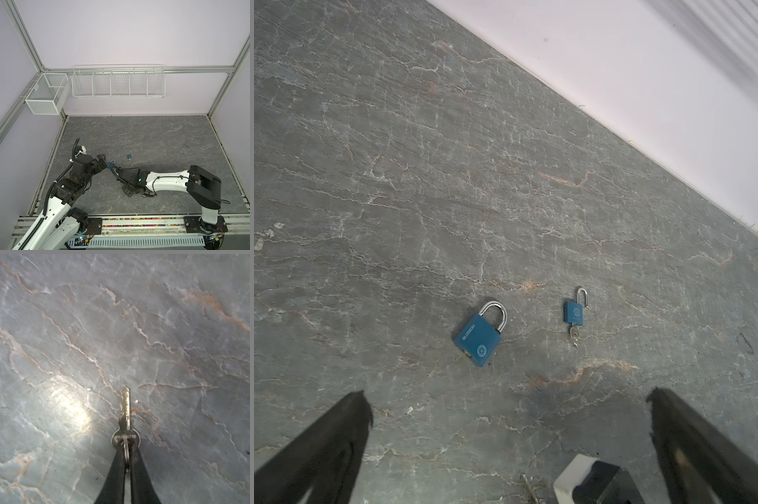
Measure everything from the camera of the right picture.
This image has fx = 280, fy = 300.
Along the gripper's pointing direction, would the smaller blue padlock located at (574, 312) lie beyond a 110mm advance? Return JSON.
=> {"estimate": true}
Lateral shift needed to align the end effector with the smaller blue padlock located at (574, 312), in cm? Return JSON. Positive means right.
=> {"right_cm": 9.2}
